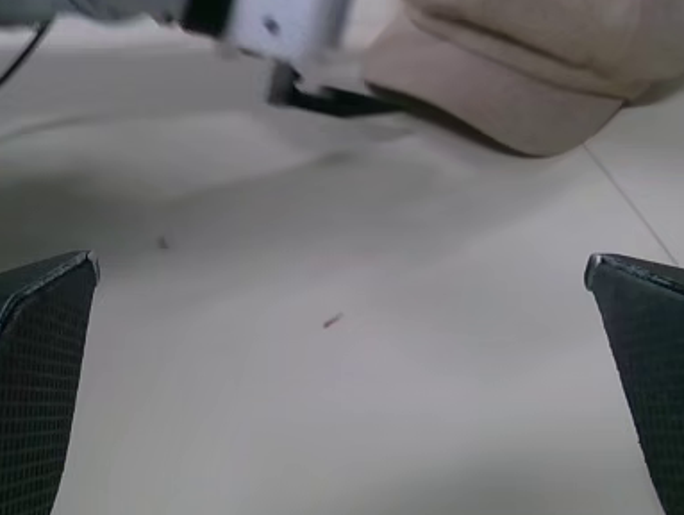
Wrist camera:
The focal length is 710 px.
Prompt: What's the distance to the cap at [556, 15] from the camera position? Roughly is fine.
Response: 0.43 m

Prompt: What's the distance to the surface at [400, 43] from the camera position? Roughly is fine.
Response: 0.47 m

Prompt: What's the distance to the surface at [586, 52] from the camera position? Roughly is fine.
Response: 0.44 m

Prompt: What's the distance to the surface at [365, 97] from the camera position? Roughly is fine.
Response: 0.45 m

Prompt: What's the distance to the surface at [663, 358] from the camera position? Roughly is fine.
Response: 0.09 m

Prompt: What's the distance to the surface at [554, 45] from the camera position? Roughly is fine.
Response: 0.43 m

